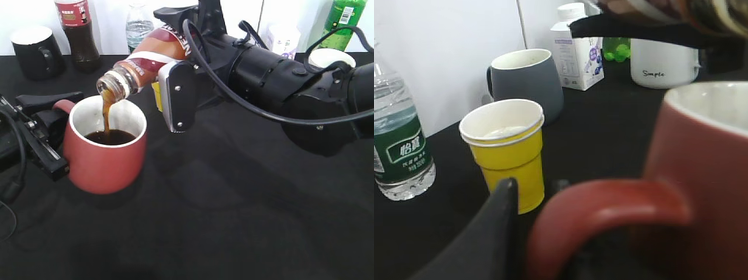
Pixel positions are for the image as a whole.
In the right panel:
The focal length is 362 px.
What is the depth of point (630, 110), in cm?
45.6
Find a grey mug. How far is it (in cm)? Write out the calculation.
Location: (524, 79)
Endpoints: (492, 98), (559, 79)
Size in pixels = √((559 - 492)² + (98 - 79)²) = 70 px
True size ≈ 9.2 cm
Depth = focal length × true size / size in pixels = 362 × 9.2 / 70 = 47.6 cm
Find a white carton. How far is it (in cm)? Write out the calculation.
Location: (576, 46)
Endpoints: (571, 3), (584, 90)
Size in pixels = √((584 - 571)² + (90 - 3)²) = 88 px
True size ≈ 13.2 cm
Depth = focal length × true size / size in pixels = 362 × 13.2 / 88 = 54.3 cm
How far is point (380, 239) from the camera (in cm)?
32.1
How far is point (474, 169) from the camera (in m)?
0.396
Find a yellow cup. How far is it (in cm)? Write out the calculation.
Location: (506, 153)
Endpoints: (473, 156), (541, 156)
Size in pixels = 541 - 473 = 68 px
True size ≈ 5.8 cm
Depth = focal length × true size / size in pixels = 362 × 5.8 / 68 = 30.9 cm
